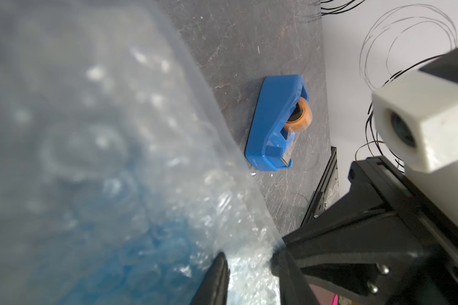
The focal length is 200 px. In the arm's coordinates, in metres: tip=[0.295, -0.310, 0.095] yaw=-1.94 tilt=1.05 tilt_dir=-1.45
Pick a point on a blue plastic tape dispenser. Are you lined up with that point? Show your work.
Blue plastic tape dispenser: at (274, 121)
Where the gripper would land if lowered straight down: (144, 214)
Gap right in the image: about 0.143 m
Gap up in the image: about 0.066 m
Image right, in the arm's axes = (cos(yaw), sin(yaw)) = (cos(-1.94), sin(-1.94)) = (-0.361, -0.933)
Image up, in the arm's axes = (-sin(yaw), cos(yaw)) = (0.933, -0.361)
Move = gap right * image right + gap up * image up = 0.143 * (-0.361, -0.933) + 0.066 * (0.933, -0.361) = (0.010, -0.157) m
Target = tip + move = (0.295, -0.310) + (0.010, -0.157) = (0.305, -0.467) m
Length of the move = sqrt(0.010^2 + (-0.157)^2) = 0.157 m
Lined up (within 0.02 m)? 0.157 >= 0.02, so no
